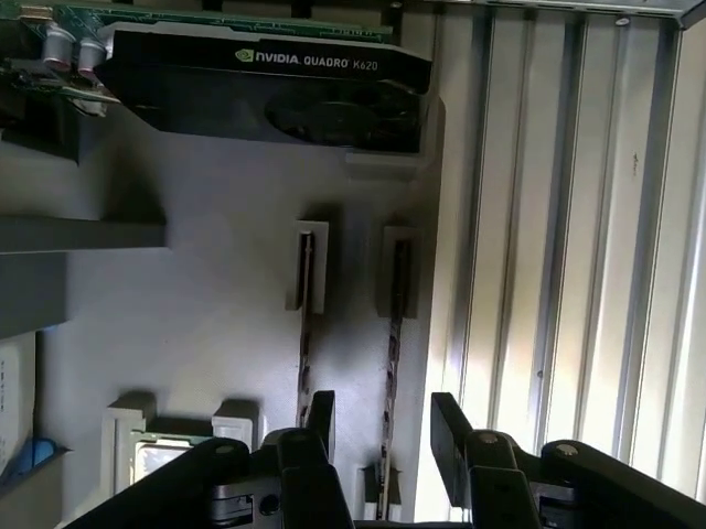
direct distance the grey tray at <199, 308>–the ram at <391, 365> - 0.09 m
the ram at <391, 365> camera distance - 0.19 m
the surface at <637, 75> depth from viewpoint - 0.18 m
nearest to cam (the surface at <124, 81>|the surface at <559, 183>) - the surface at <124, 81>
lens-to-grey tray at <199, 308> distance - 0.19 m
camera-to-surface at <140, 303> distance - 0.19 m
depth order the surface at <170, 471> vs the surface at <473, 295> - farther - the surface at <473, 295>
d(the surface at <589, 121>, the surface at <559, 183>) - 0.03 m
